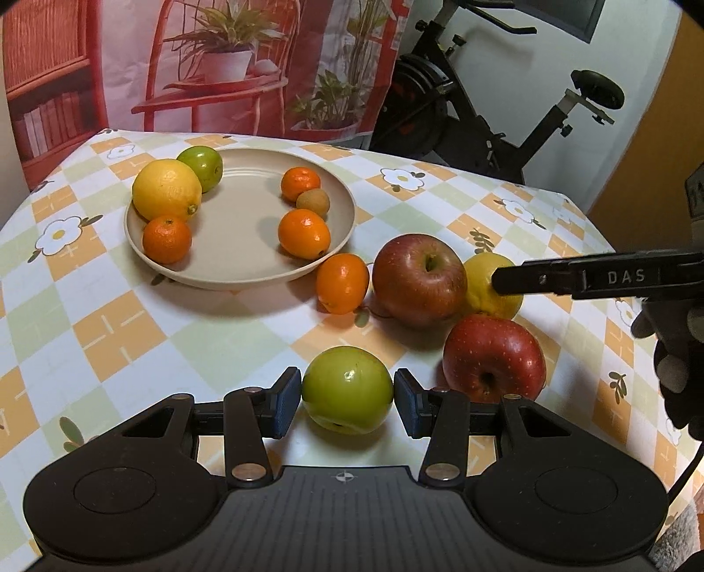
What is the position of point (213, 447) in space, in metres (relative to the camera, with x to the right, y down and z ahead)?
(-0.070, 0.079, 0.151)

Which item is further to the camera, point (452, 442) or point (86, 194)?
point (86, 194)

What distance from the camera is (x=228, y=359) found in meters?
0.191

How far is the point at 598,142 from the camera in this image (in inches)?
37.91

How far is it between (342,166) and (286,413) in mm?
342

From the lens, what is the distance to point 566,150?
1.087 meters

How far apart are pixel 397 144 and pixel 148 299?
136.8 cm

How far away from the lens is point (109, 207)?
0.842ft

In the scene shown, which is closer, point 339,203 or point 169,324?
point 169,324

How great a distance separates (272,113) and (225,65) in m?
0.240

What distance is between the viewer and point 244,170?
1.040ft

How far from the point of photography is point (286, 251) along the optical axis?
10.12 inches

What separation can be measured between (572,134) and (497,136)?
0.522 metres

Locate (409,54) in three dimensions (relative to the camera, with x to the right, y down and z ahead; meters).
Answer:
(0.264, -0.994, 1.066)

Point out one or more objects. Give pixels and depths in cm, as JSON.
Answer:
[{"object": "orange", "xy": [342, 282], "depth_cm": 21.1}, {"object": "lemon", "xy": [167, 189], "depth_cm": 21.6}, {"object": "red-yellow apple", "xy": [418, 280], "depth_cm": 19.8}, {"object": "green apple", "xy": [347, 389], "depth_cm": 13.6}, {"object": "red apple", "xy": [492, 357], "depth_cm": 17.6}]

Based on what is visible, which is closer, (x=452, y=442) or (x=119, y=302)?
(x=452, y=442)

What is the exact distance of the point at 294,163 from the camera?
32.0 cm

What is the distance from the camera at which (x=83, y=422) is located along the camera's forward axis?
13.7cm
